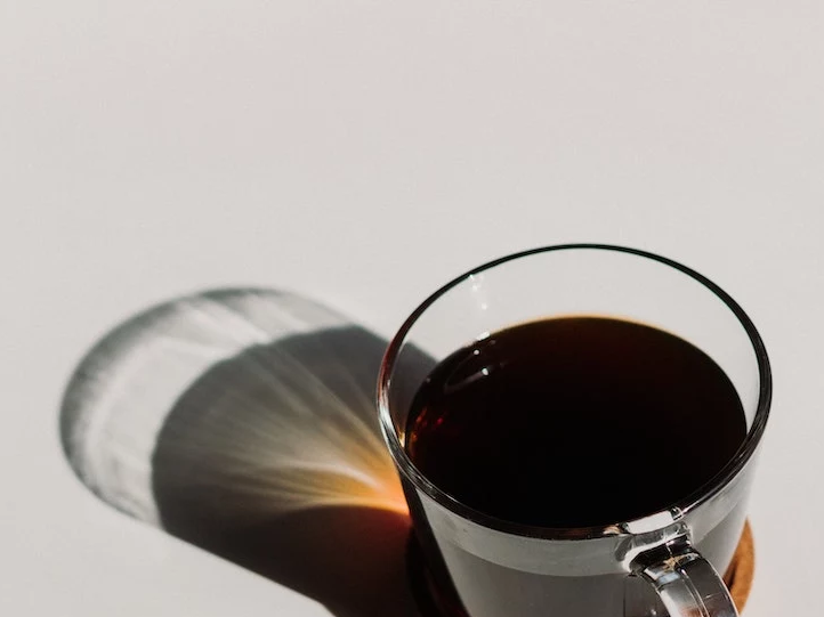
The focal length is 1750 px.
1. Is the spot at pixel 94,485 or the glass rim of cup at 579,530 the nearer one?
The glass rim of cup at 579,530 is the nearer one.
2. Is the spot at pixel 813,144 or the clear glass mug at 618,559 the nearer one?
The clear glass mug at 618,559 is the nearer one.
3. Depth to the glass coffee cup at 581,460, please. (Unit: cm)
44.8 centimetres.
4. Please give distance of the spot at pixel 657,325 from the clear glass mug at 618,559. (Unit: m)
Just about 0.084 metres.
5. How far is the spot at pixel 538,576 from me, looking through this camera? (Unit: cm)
About 42.1 centimetres from the camera.
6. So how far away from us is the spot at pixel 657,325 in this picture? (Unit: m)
0.468 metres.
